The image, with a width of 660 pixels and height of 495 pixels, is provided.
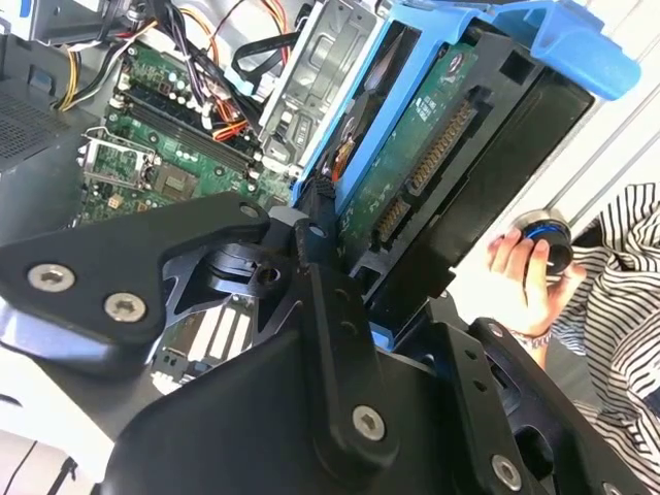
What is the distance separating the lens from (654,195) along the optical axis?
636mm

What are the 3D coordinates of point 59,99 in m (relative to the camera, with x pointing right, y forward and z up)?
(-0.277, 0.417, 0.151)

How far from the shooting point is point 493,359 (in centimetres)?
11.0

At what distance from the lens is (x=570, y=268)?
465 mm

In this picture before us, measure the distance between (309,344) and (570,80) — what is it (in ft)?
0.254

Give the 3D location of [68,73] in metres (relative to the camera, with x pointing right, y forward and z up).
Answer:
(-0.260, 0.405, 0.172)

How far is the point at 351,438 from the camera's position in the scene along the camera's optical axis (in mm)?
59

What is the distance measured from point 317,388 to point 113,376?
3.2 centimetres

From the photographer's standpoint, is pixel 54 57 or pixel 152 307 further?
pixel 54 57

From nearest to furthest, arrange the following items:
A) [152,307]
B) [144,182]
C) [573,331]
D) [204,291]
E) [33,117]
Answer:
[152,307] < [204,291] < [33,117] < [144,182] < [573,331]

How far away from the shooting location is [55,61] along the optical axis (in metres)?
0.400

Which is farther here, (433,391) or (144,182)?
(144,182)

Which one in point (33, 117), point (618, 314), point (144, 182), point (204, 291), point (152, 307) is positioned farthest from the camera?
point (618, 314)

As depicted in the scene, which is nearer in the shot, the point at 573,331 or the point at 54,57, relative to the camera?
the point at 54,57

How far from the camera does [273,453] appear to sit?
58 millimetres

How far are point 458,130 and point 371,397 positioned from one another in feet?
0.218

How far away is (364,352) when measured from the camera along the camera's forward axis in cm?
7.7

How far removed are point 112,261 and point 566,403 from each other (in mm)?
105

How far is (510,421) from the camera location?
102mm

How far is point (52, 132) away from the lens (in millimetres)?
370

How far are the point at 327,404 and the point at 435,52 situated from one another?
0.103 meters

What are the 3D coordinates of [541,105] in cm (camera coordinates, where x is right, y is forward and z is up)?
(4.7, 8.8, 3.1)
